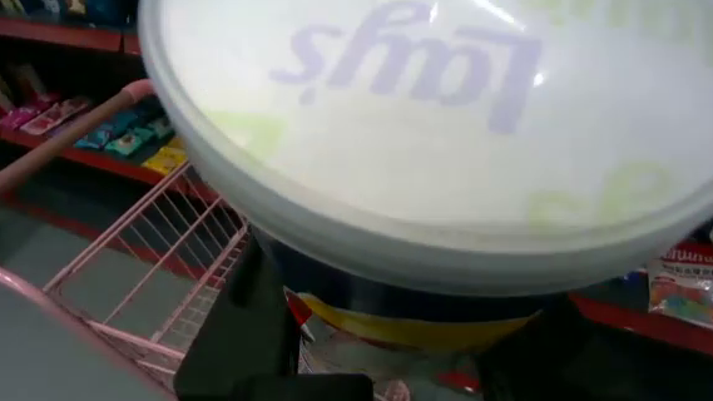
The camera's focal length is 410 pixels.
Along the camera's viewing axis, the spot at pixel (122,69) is 1.30 m out.
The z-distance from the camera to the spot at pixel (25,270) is 1.51 m.
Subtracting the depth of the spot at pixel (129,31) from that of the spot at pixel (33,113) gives 0.54 m.
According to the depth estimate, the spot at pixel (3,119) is 1.38 m from the camera.
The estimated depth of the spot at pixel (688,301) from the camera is 0.77 m.
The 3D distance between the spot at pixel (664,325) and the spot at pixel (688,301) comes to 0.06 m.
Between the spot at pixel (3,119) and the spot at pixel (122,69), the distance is 0.49 m.
